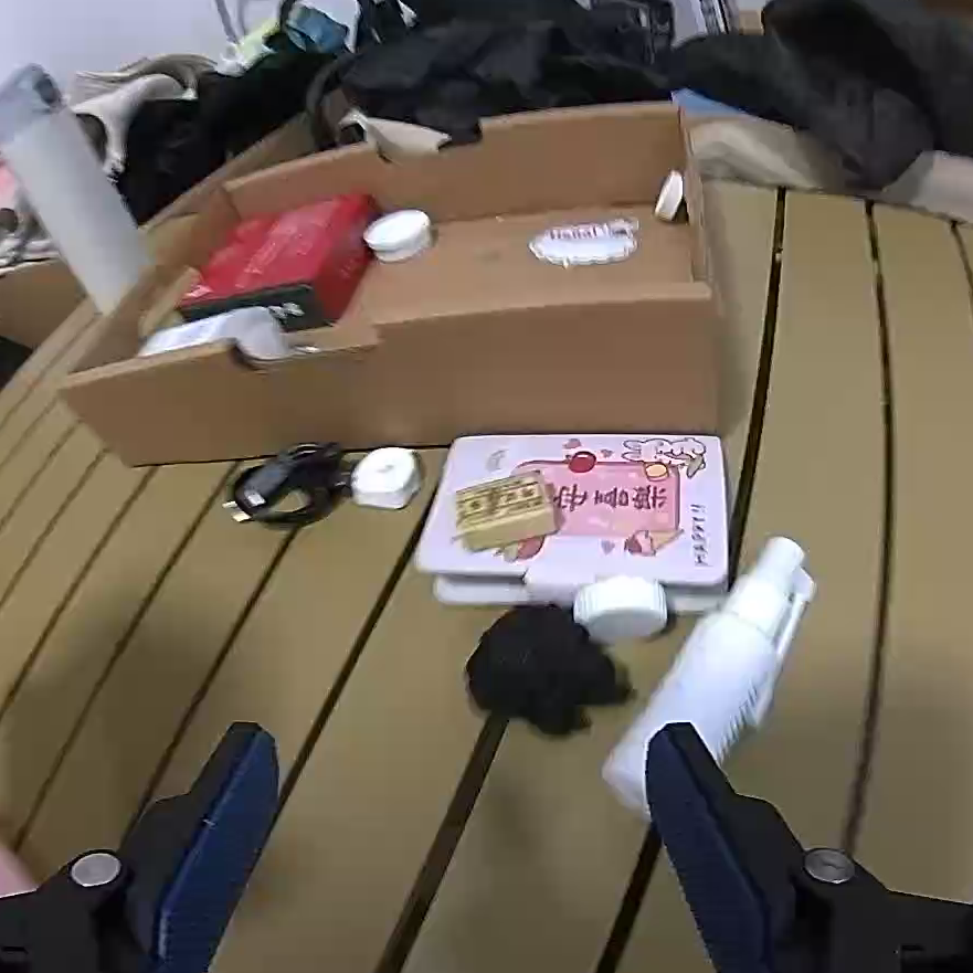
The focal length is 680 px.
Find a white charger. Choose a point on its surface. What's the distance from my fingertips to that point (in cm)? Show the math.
Where the fingertips would meet: pixel (469, 741), depth ≈ 12.9 cm
White charger: pixel (383, 478), depth ≈ 27.6 cm
Forward = object depth − fingertip depth = 27.6 − 12.9 = 14.7 cm
Right of the fingertips ≈ -3.4 cm
Down from the fingertips ≈ -6.7 cm
Straight-line distance = √(forward² + right² + down²) = √(14.7² + (-3.4)² + (-6.7)²) = 16.5 cm
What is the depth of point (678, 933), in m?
0.162
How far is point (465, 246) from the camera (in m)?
0.383
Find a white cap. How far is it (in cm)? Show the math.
Position in the image: (624, 607)
Edges: (574, 617), (667, 601)
Apparent span = √((667 − 574)² + (617 − 601)²) = 94 px
Actual span ≈ 2.9 cm
Distance from the camera = focal length × actual span ÷ apparent span = 680 × 2.9 ÷ 94 = 21.0 cm
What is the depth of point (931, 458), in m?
0.225
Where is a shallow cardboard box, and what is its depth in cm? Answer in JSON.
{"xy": [530, 359], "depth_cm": 23.8}
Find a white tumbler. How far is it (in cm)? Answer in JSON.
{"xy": [72, 188], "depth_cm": 38.0}
